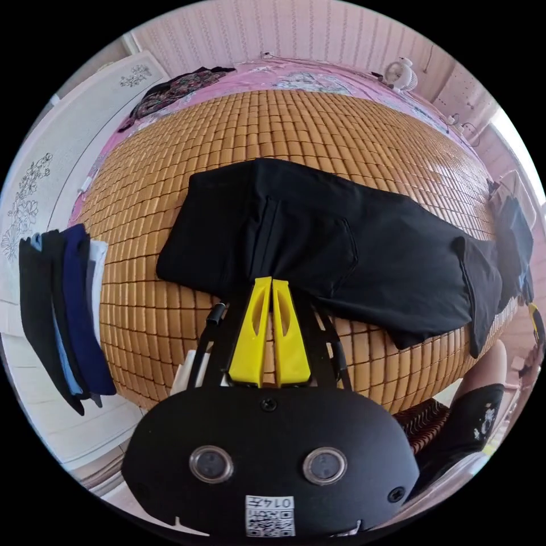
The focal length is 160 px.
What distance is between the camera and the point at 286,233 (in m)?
0.221

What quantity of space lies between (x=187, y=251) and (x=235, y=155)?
22.2cm

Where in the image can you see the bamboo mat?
(318, 124)

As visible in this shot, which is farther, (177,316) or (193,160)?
(193,160)

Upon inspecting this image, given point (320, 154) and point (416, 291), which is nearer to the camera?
point (416, 291)

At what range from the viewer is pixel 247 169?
0.239 metres

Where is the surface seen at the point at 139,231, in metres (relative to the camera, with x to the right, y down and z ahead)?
(-0.279, -0.096, 0.249)

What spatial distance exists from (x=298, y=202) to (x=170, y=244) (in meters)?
0.219

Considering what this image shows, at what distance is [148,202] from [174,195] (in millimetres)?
76

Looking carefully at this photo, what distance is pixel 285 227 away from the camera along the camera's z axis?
0.223 metres

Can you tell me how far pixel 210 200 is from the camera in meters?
0.238

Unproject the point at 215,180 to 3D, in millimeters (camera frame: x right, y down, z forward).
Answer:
(-106, -177, 244)

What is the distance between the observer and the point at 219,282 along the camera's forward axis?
21.1 cm

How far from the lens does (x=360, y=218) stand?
23.0cm

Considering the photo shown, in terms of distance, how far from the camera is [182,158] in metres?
0.277

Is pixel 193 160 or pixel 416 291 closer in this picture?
pixel 416 291

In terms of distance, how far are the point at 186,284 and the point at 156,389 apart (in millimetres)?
212

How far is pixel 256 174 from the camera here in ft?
0.750
